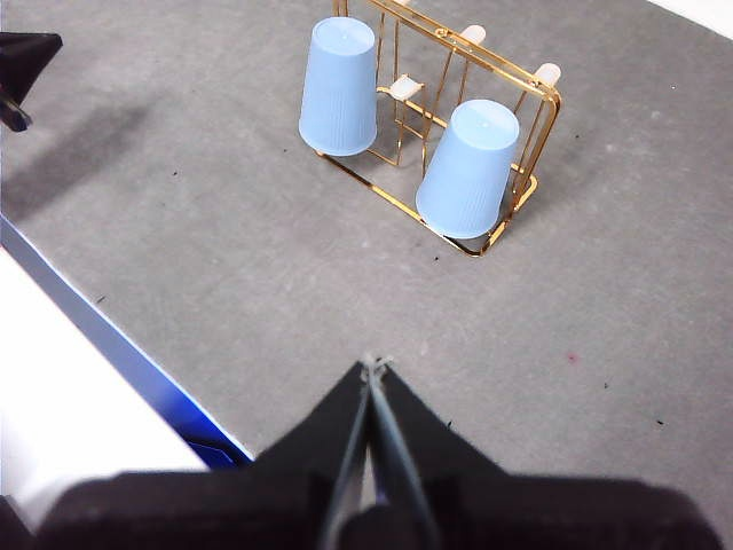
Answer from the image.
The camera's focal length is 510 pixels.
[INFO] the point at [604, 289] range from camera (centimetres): 51
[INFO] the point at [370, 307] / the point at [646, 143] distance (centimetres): 38
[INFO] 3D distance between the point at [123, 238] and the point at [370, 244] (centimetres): 25
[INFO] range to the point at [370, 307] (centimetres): 50
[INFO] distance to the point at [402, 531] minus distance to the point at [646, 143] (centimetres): -52
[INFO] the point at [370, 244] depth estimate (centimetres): 53
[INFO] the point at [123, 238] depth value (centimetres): 52
